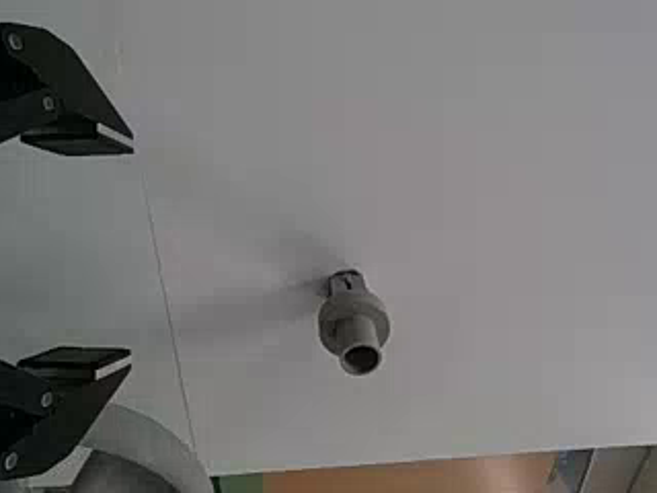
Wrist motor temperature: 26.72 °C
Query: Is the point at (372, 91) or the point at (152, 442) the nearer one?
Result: The point at (152, 442) is closer.
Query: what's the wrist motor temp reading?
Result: 26.72 °C
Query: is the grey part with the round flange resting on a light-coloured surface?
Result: Yes, it is.
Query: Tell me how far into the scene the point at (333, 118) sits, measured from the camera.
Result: Its depth is about 16.1 inches.
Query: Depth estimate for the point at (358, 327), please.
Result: I'd estimate 15.1 inches.
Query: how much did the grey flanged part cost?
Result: Can't tell from a photo.
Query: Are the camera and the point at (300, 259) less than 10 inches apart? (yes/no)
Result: no
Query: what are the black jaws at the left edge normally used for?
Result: Gripping and holding objects.
